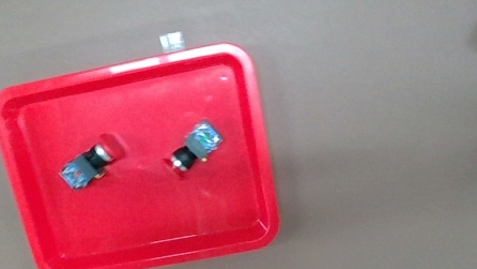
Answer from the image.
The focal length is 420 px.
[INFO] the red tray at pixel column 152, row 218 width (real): 33 centimetres.
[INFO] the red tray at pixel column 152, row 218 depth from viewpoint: 57 centimetres.
